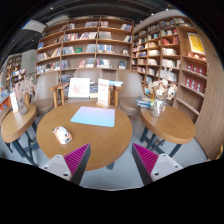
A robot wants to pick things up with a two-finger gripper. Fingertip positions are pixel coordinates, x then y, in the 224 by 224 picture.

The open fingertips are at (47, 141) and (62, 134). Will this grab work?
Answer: No

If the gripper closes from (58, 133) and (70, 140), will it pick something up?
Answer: No

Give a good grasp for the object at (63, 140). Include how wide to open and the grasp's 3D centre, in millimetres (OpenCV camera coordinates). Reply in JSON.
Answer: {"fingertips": [[55, 139], [68, 131]], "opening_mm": 83, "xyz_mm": [-235, 114, 355]}

